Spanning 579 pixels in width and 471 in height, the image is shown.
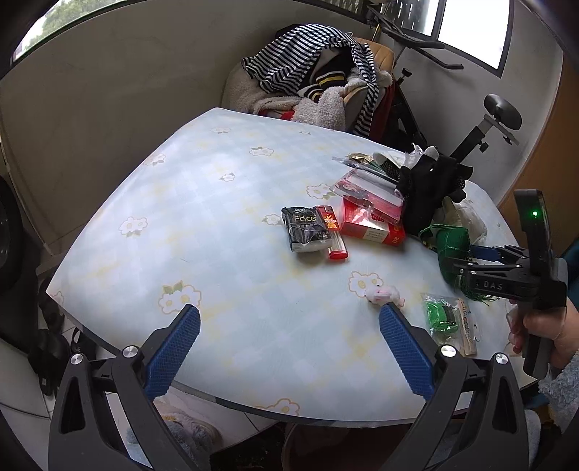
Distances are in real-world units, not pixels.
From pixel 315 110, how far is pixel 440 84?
0.90 m

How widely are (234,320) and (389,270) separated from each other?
187 millimetres

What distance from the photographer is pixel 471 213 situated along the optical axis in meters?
0.28

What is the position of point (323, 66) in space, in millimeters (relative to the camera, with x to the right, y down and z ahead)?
(126, -620, 608)

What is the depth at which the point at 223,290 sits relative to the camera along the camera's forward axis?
213 millimetres

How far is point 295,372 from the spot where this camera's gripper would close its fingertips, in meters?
0.09

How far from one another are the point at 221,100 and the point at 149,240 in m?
0.92

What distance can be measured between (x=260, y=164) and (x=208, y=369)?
0.31 metres

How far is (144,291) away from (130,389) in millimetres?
183

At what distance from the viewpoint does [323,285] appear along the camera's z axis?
22.9 cm

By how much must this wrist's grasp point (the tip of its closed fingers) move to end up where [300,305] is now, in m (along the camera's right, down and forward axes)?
(0.013, 0.029, 0.082)

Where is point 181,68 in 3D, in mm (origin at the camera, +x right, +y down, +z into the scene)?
(-447, -723, 646)

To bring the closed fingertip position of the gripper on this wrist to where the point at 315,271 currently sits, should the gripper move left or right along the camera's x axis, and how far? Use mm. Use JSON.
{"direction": "right", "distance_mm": 30}

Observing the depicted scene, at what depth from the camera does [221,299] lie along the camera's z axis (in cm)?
20.7

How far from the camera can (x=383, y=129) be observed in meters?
0.85

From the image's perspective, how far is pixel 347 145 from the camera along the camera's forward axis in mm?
459

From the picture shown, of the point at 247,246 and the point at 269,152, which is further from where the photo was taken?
the point at 269,152

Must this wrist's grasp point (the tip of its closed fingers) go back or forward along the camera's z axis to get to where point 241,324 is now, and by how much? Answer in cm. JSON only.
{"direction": "forward", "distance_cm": 6.3}

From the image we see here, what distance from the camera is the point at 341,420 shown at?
0.493 ft

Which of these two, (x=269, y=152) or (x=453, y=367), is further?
(x=269, y=152)

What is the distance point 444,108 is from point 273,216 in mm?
1275

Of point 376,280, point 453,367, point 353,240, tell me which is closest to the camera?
point 453,367

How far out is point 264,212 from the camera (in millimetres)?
287

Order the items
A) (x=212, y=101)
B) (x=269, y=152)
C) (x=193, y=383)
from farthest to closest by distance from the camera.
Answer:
1. (x=212, y=101)
2. (x=269, y=152)
3. (x=193, y=383)

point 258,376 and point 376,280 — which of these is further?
point 376,280

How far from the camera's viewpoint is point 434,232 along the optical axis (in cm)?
26.8

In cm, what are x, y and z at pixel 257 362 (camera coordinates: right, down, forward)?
(-2.7, 10.6, 17.3)
